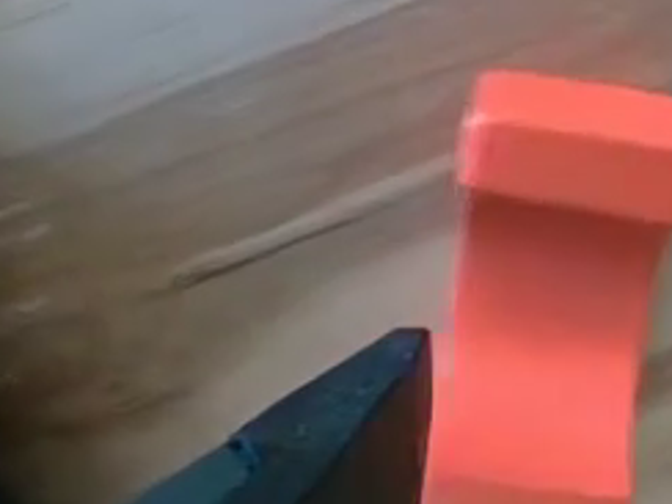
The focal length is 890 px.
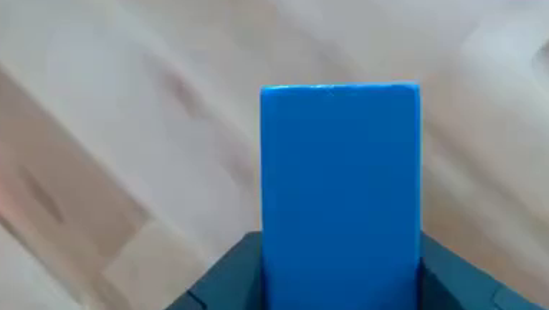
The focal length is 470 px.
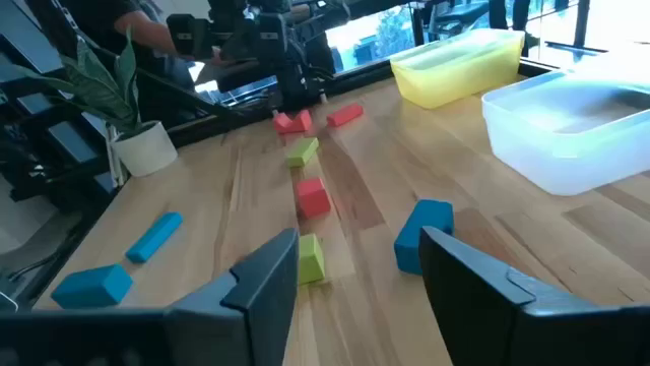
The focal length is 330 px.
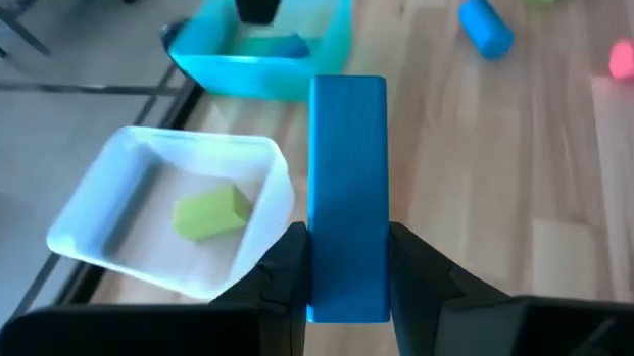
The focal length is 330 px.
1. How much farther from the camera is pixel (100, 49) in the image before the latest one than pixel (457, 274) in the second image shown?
52.6 cm
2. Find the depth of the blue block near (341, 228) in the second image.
8.6 cm
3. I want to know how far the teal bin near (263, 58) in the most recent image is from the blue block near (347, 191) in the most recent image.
26.2 cm
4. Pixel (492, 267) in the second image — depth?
16.3 cm
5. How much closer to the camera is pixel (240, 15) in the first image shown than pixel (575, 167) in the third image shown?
13.7 cm
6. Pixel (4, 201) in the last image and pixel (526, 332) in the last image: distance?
247.5 cm
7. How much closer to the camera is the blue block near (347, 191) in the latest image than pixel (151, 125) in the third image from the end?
8.2 cm
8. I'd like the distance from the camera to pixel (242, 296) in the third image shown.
6.2 cm
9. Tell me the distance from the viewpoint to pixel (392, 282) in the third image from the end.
8.5 cm
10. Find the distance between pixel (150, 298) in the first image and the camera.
15.6 cm
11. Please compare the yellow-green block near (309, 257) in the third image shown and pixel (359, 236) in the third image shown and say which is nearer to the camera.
the yellow-green block near (309, 257) in the third image shown
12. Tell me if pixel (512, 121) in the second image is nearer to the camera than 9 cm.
no
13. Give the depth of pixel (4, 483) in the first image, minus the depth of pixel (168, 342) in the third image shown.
14.1 cm
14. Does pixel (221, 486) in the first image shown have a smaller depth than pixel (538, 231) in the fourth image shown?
yes
